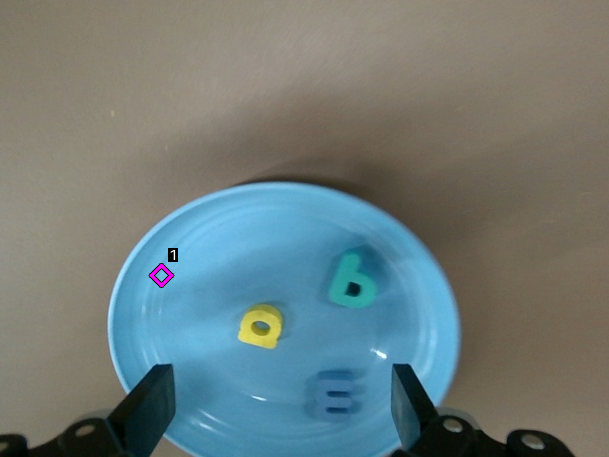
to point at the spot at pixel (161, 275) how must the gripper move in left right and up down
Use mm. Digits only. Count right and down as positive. (-74, -33)
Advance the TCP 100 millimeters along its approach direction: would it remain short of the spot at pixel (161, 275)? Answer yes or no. No
